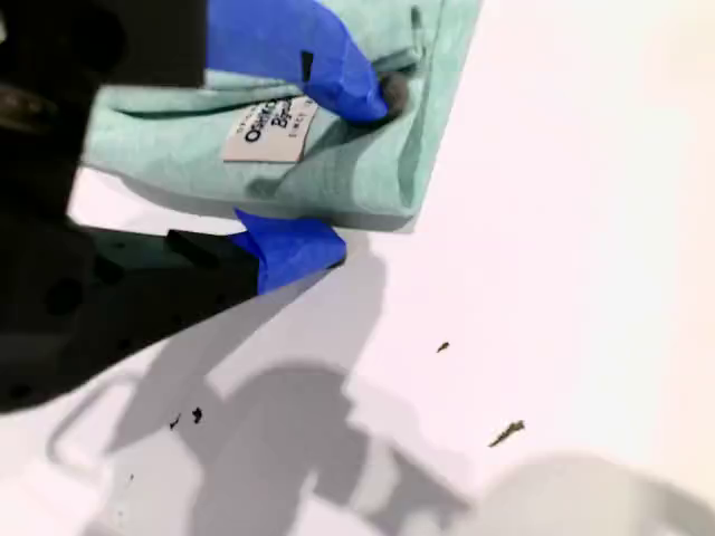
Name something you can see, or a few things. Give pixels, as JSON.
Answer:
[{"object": "white label", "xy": [265, 128]}]

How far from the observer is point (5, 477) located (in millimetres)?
143
